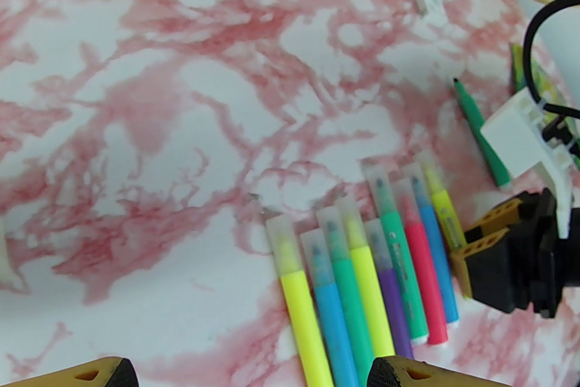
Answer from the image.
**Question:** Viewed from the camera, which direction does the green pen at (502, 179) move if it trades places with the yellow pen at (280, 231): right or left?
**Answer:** left

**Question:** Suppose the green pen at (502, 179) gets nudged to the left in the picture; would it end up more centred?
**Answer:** yes

